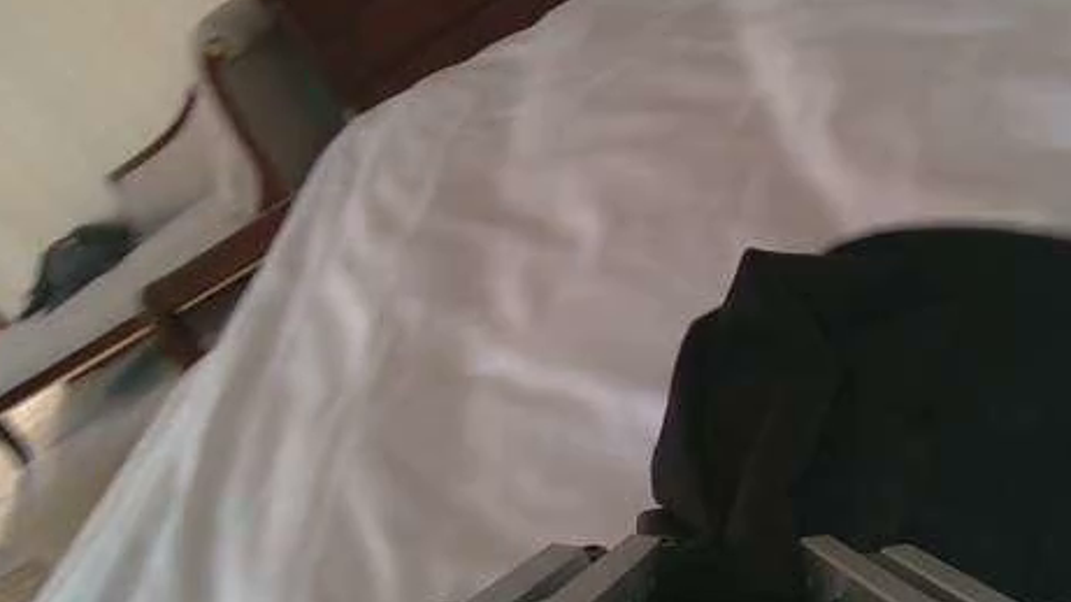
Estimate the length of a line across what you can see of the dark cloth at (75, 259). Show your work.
Physical span ≈ 43.5 cm
Endpoints: (30, 292), (125, 225)
Span in the image = √((125 − 30)² + (292 − 225)²) = 116 px
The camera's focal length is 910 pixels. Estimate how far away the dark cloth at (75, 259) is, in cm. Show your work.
Depth = focal length × physical span / span in the image = 910 × 43.5 / 116 = 341.2 cm
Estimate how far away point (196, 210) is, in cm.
329.1
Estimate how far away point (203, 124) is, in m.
3.453
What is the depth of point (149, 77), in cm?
346.1
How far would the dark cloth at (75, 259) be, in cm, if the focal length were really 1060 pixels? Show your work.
Depth = focal length × physical span / span in the image = 1060 × 43.5 / 116 = 397.5 cm
